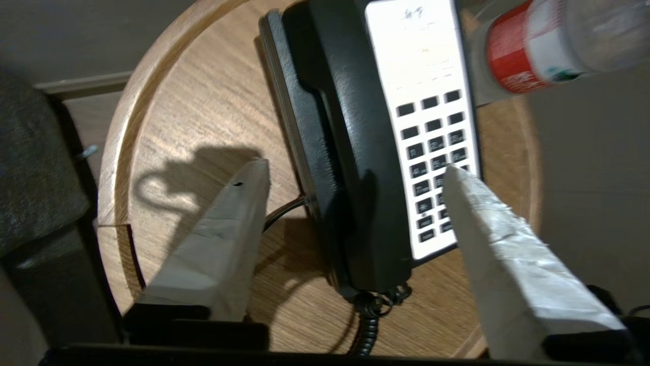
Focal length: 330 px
1. How far back from the lens is pixel x=115, y=179?
[A] 320 millimeters
[B] 227 millimeters
[B] 227 millimeters
2. If you measured from the camera, how much farther would pixel x=565, y=206 be than pixel x=148, y=104?
[A] 642 millimeters
[B] 1363 millimeters
[A] 642 millimeters
3. between pixel x=575, y=245 and pixel x=277, y=125 which is further from camera
[A] pixel x=277, y=125
[B] pixel x=575, y=245
[B] pixel x=575, y=245
4. I want the one farther from the camera, pixel x=456, y=291 or pixel x=301, y=283.
[A] pixel x=456, y=291
[B] pixel x=301, y=283
[A] pixel x=456, y=291
5. how far pixel x=456, y=291 from pixel x=148, y=104
[A] 199 millimeters
[B] 73 millimeters
[C] 121 millimeters
[D] 327 millimeters
[D] 327 millimeters
6. What distance separates pixel x=301, y=283 from pixel x=277, y=125?
[A] 134 millimeters
[B] 205 millimeters
[A] 134 millimeters
